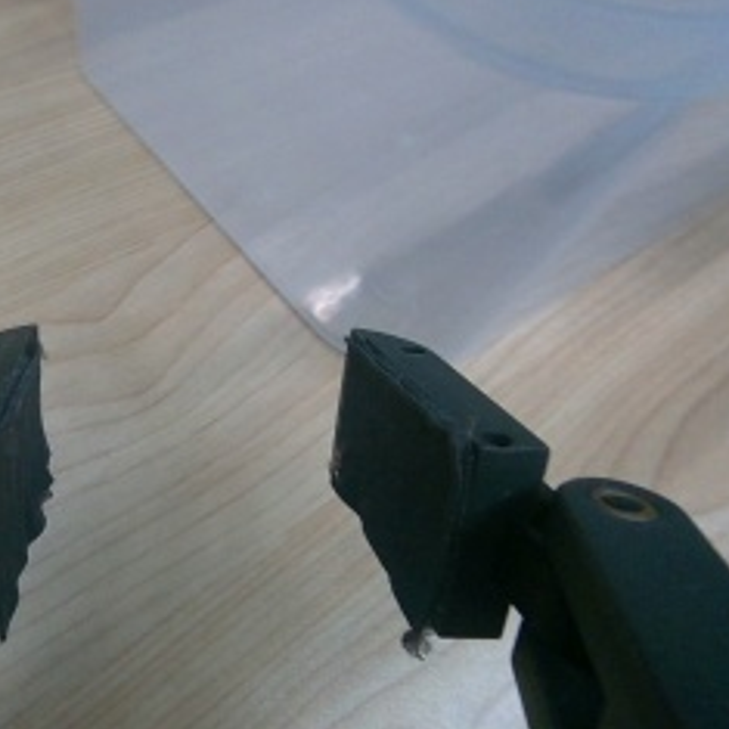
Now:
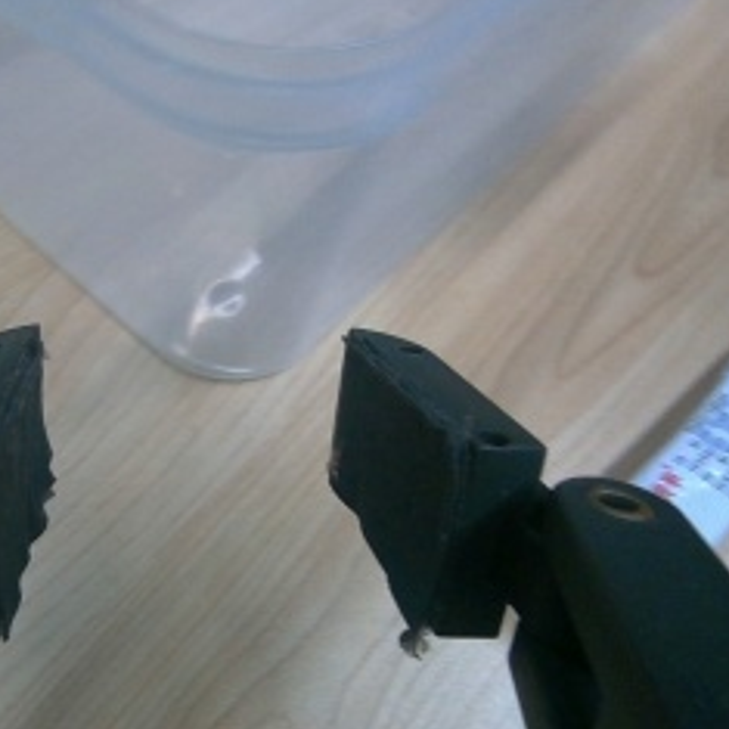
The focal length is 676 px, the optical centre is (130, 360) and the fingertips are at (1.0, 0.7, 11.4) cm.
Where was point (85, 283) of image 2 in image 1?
[239, 243]
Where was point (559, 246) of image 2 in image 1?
out of view
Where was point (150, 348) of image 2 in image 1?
[302, 320]
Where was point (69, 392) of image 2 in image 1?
[211, 349]
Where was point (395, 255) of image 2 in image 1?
[575, 275]
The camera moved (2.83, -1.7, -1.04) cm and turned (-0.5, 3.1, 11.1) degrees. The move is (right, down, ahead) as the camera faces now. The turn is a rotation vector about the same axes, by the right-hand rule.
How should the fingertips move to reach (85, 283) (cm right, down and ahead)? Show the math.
Same point in image 1: (239, 243)
Lens distortion: small
Corrected for the turn = (239, 243) rotated by (0.5, -3.1, -11.1) degrees = (177, 223)
Shift in x = 177 - 85 = 92 px
Pixels from centre = 177 - 130 = 47 px
Depth = (focal length * move right - pixels from centre * move ahead) / shift = (676 * 2.83 - 47 * (-1.04)) / 92 = (1913.08 - (-48.88)) / 92 = 1961.96 / 92 = 21.3 cm
Right of the camera = (x - centre x) * depth / focal length = (85 - 130) * 21.3 / 676 = -1.4 cm
Down from the camera = (y - centre y) * depth / focal length = (283 - 360) * 21.3 / 676 = -2.4 cm
Offset = (right, down, depth) - fingertips = (-1.4, -2.4, 21.3) - (1.0, 0.7, 11.4) = (-2.4, -3.1, 9.9) cm
Is that point where the fingertips would close? no
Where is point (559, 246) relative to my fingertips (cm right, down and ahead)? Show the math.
Same point in image 1: out of view, so can't triangulate
Depth ≈ 21.2 cm
Right of the camera = (x - centre x) * depth / focal length = (559 - 130) * 21.2 / 676 = 13.5 cm
Down from the camera = (y - centre y) * depth / focal length = (246 - 360) * 21.2 / 676 = -3.6 cm
Offset = (right, down, depth) - fingertips = (13.5, -3.6, 21.2) - (1.0, 0.7, 11.4) = (12.5, -4.3, 9.8) cm
Is that point where the fingertips would close? no
